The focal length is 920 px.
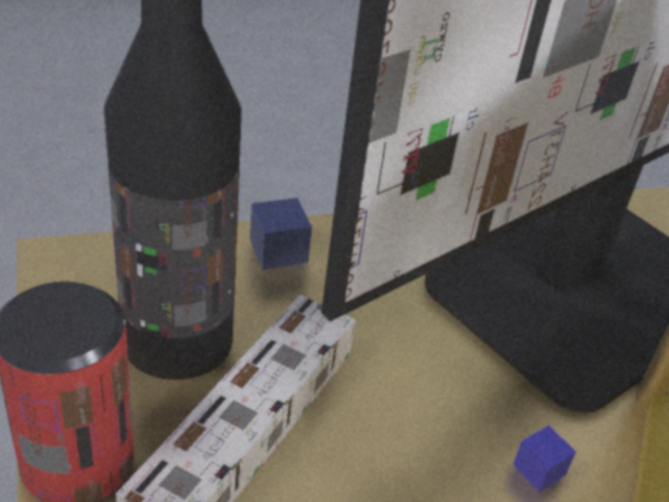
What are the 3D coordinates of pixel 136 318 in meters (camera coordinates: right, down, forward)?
(-0.125, 0.043, 0.579)

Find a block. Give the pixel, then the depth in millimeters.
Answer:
(281, 234), 680 millimeters

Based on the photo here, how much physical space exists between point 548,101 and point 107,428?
0.299m

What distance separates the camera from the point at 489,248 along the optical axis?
72.9 cm

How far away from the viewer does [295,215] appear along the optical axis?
0.693 meters

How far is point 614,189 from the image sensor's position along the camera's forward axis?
0.654 m

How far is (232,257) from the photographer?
57.3cm

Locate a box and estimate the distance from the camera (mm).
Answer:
(232, 430), 537 mm

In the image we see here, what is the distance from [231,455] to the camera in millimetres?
524

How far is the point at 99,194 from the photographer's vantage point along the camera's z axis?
207.0 centimetres

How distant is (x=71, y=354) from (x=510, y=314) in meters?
0.339

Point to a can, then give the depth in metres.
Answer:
(65, 390), 0.460 metres

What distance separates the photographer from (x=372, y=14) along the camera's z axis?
375 mm

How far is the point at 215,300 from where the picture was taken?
576 millimetres

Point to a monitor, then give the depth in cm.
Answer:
(564, 90), 50.7 cm

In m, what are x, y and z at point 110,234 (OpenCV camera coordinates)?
(-0.173, -0.013, 0.712)
